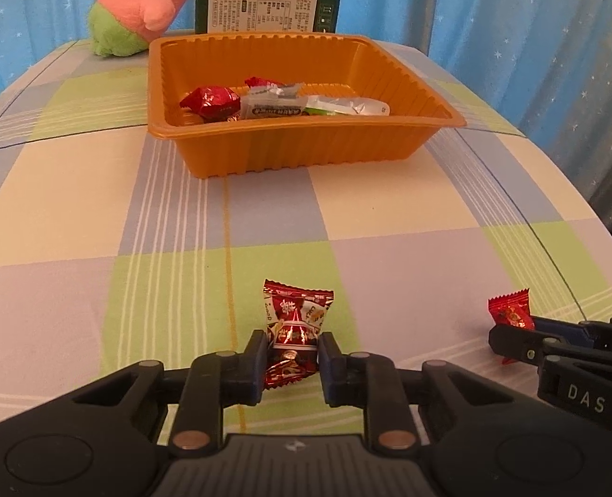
Query: How far does the point at (454, 242) lie from the point of view of this shot?
a. 75.4 cm
b. 45.1 cm
c. 16.1 cm
d. 27.0 cm
Result: d
Query: I'd like to know which is nearer the camera: the point at (442, 330) or the point at (50, 43).
a. the point at (442, 330)
b. the point at (50, 43)
Result: a
Query: I'd like the distance from the camera to the point at (15, 310).
a. 23.7 cm
b. 16.7 cm
c. 33.5 cm
Result: b
Query: The point at (162, 252) or the point at (487, 72), farther from camera?
a. the point at (487, 72)
b. the point at (162, 252)
Result: a
Query: Work out how far the point at (537, 347) is from the camera's viewpoint.
a. 9.5 cm
b. 15.4 cm
c. 5.9 cm
Result: b
Query: What's the length of the vector from the point at (15, 310) to the point at (487, 72)?
a. 199.8 cm
b. 100.5 cm
c. 281.8 cm
d. 141.7 cm
Result: b
